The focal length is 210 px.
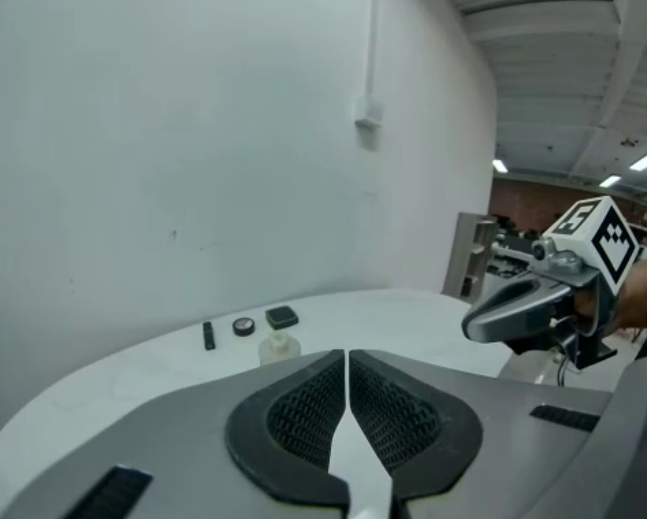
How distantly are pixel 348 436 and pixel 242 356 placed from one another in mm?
243

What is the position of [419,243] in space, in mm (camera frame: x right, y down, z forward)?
(494, -83, 998)

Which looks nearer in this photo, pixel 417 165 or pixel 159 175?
pixel 159 175

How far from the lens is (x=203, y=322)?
0.473 meters

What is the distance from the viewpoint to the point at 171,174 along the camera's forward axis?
13.90 inches

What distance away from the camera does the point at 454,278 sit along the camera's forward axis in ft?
4.385

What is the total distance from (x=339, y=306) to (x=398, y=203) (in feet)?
1.638

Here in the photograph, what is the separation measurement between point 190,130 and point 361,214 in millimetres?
548

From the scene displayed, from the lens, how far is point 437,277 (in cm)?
127.6

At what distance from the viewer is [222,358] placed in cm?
36.8

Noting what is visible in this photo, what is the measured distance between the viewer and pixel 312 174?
54.2 centimetres

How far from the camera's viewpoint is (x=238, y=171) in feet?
1.419

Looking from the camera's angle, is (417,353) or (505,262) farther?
(505,262)

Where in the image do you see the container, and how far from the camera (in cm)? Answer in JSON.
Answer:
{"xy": [278, 348], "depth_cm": 29.8}

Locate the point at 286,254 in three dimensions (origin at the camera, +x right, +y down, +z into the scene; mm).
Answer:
(-102, -15, 569)

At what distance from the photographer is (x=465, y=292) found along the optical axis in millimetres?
1374

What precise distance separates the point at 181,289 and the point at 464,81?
1795 millimetres

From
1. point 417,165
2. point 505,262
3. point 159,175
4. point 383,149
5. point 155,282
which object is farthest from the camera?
point 505,262
